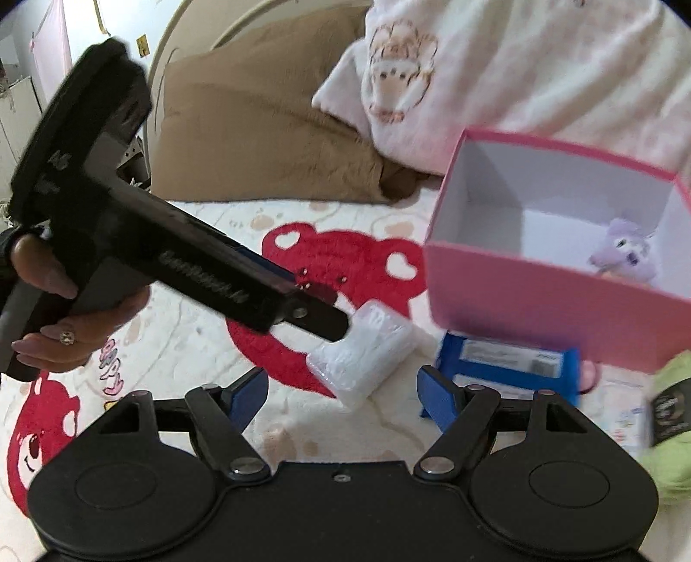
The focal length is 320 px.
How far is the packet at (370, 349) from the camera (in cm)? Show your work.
Physical size ≈ 9.1 cm
Opposite edges: (327, 388), (406, 318)
Size in pixels = √((406 − 327)² + (388 − 318)²) = 106 px
Depth = focal length × physical size ÷ size in pixels = 320 × 9.1 ÷ 106 = 27.5 cm
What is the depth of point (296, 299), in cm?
14.8
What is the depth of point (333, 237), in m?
0.403
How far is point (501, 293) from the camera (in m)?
0.229
